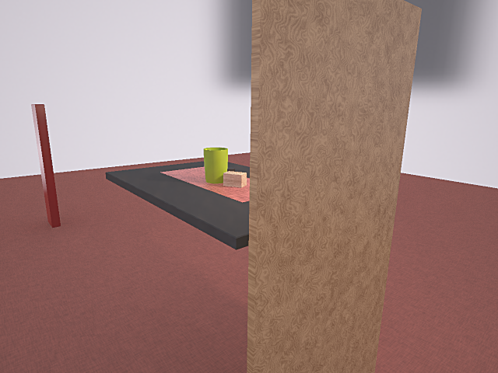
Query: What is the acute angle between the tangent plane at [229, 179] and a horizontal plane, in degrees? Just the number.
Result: 90
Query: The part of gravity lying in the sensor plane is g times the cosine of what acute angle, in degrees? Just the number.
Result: 14
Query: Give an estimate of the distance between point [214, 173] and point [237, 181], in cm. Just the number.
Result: 10
